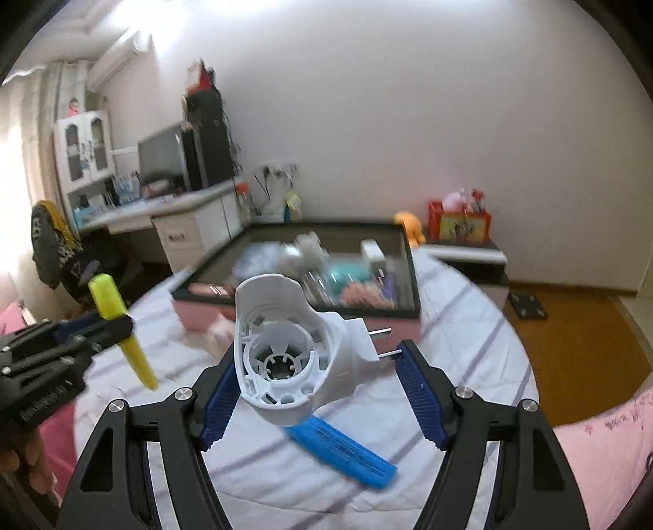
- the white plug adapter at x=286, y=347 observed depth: 9.2 cm.
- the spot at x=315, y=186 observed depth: 139.2 cm.
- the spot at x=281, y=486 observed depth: 13.2 cm.
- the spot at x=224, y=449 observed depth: 15.8 cm.
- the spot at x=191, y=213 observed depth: 103.3 cm.
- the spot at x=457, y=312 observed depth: 27.2 cm.
